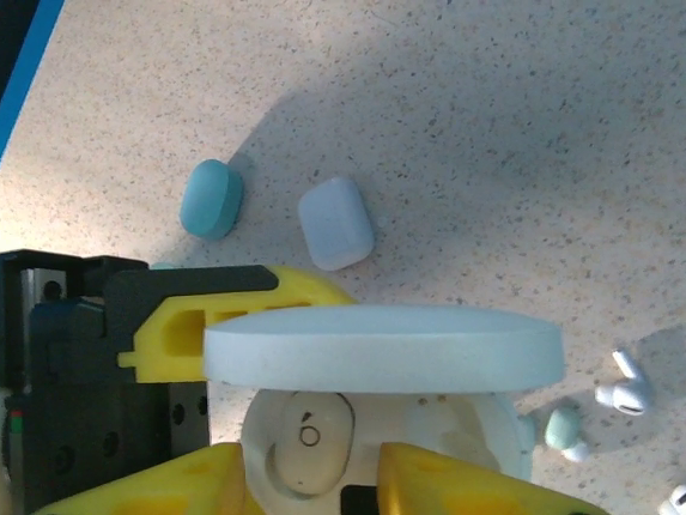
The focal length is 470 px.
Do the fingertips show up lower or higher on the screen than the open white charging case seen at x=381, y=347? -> Lower
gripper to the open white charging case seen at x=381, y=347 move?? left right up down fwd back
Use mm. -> Right: 9 millimetres, up: 38 millimetres and back: 16 millimetres
